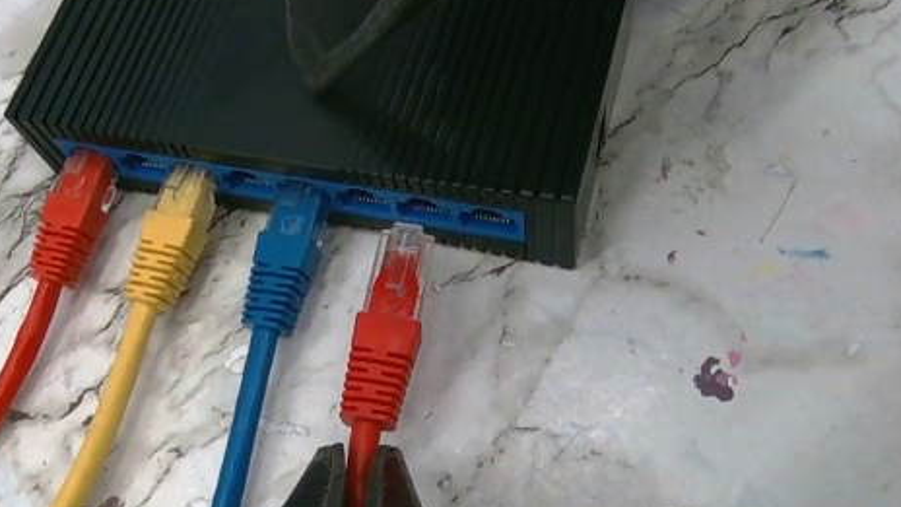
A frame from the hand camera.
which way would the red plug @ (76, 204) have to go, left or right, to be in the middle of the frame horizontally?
right
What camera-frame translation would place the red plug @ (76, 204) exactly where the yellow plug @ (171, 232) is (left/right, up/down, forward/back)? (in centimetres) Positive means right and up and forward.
+2.5, -0.8, -0.7
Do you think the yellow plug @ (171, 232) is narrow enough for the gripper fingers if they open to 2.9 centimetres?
Yes
